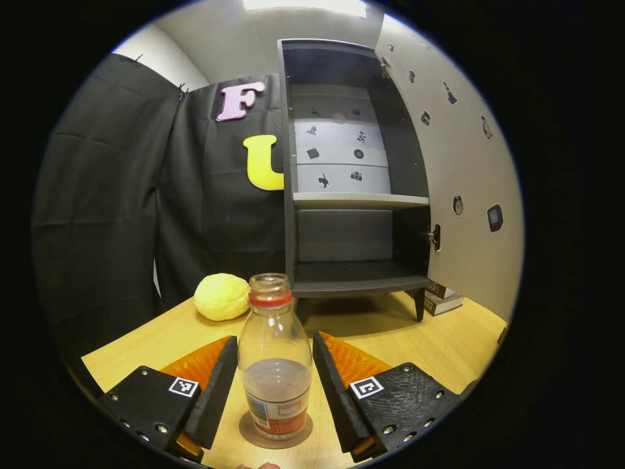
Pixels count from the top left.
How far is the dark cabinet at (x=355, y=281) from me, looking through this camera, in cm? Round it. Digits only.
47

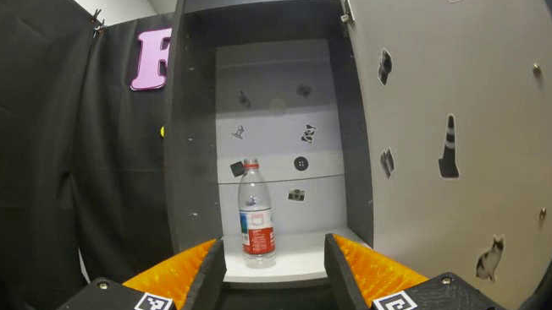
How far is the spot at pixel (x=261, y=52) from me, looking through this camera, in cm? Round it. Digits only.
74

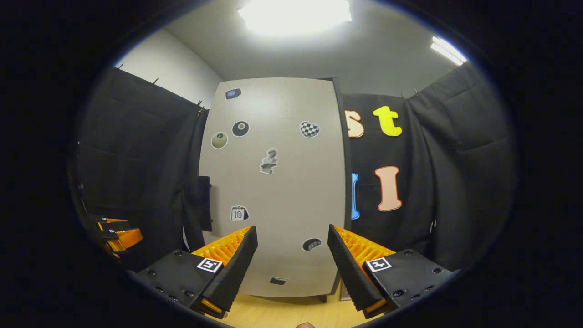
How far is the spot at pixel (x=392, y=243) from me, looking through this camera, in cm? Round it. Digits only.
64

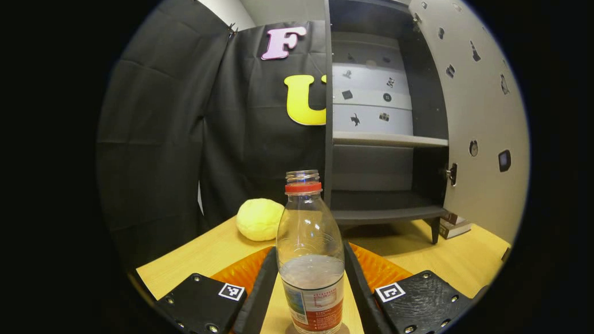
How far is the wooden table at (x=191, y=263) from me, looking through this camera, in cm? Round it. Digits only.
34

